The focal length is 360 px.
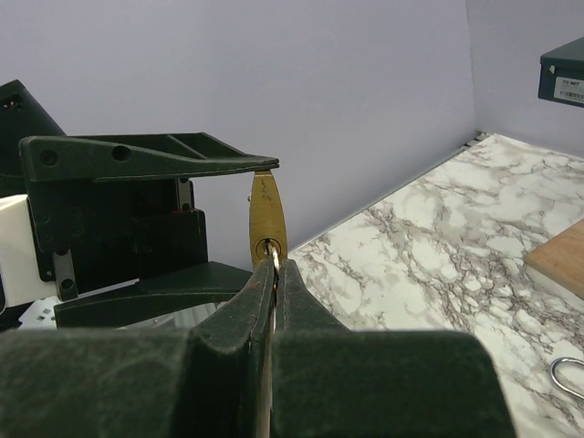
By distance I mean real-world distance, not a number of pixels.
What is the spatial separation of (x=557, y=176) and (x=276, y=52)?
1.850 feet

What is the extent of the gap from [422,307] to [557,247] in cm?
21.9

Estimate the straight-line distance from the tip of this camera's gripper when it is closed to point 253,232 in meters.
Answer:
0.03

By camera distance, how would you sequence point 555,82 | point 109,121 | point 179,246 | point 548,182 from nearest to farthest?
point 179,246
point 555,82
point 109,121
point 548,182

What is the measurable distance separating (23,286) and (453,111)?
875 millimetres

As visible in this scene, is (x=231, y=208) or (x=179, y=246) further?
(x=231, y=208)

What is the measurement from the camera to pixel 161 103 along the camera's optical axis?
0.58m

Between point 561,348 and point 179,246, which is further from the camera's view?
point 561,348

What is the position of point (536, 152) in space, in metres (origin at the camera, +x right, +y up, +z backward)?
(0.496, 0.140, -0.727)

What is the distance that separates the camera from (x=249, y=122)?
2.151 feet

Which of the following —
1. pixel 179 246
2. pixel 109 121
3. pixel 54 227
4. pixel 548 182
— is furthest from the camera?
pixel 548 182

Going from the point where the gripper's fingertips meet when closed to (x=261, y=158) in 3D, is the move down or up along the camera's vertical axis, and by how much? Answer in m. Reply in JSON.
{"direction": "up", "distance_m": 0.053}

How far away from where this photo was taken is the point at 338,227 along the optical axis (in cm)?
77.5

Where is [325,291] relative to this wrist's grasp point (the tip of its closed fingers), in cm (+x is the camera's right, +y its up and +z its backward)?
(6.2, -10.9, -50.3)

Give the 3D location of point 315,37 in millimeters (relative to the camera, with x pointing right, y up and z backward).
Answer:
(37, 326, -633)

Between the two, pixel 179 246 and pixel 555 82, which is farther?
pixel 555 82

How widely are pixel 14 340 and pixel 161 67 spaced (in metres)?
0.61

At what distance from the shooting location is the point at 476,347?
0.03 m

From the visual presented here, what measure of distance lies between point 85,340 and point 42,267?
19.5 centimetres

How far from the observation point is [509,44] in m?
0.69

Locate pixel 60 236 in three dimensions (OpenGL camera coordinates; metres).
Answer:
(-0.126, -0.009, -0.192)

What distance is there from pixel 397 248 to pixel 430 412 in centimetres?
66.4

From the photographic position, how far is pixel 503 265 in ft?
1.84

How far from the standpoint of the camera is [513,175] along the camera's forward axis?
2.299ft

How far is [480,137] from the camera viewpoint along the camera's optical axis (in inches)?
33.70

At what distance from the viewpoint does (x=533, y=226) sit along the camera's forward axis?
0.59 m

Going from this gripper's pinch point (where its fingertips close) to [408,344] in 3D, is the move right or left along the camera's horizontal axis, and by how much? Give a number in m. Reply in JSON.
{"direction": "right", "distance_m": 0.017}
